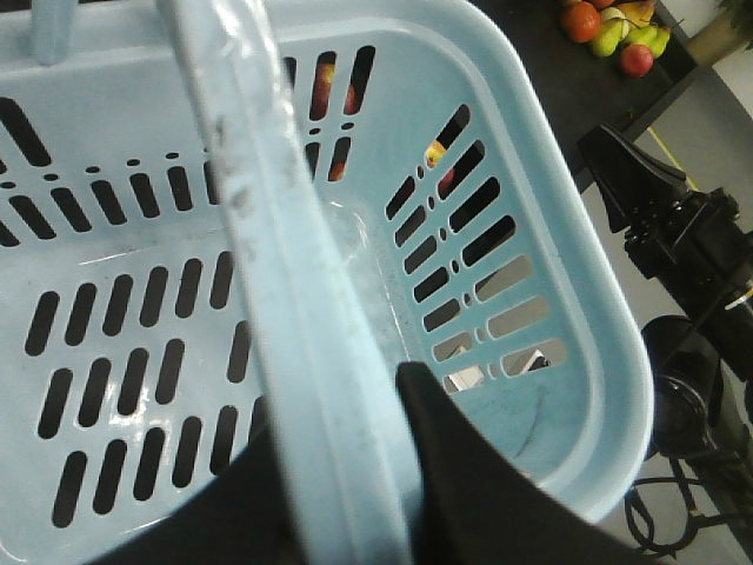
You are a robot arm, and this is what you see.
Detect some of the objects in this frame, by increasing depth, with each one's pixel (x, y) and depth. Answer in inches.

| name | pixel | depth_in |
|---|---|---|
| red apple | [320, 88] | 10.0 |
| red apple | [437, 153] | 11.8 |
| red apple | [335, 173] | 12.9 |

